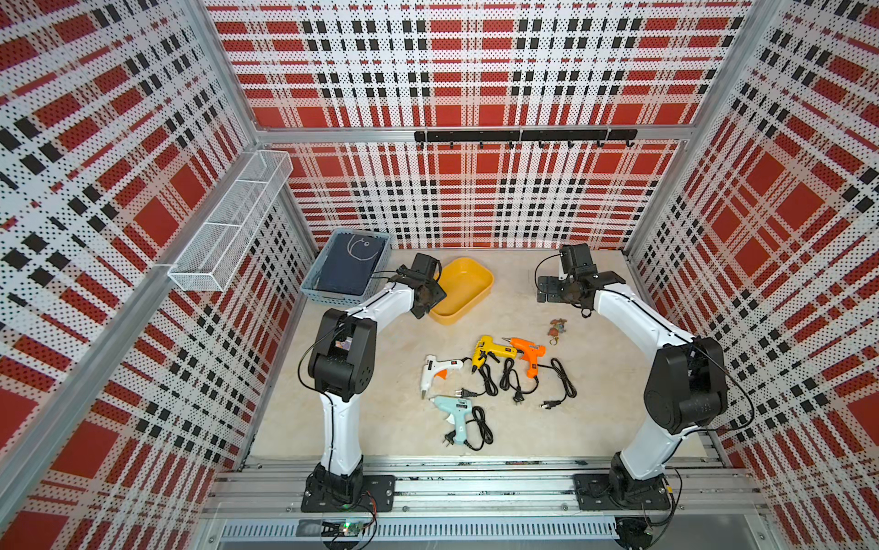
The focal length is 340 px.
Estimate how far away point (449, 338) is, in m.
1.005
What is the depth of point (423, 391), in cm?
89.4
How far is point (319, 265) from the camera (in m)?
1.122
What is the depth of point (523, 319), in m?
1.055
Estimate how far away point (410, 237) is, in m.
1.262
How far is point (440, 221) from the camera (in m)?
1.206
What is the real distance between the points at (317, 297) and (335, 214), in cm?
30.4
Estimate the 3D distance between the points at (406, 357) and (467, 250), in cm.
49.2
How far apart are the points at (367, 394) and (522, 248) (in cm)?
75.5
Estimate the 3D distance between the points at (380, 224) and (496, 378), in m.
0.674
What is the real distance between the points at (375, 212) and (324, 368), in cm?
72.8
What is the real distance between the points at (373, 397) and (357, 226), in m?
0.609
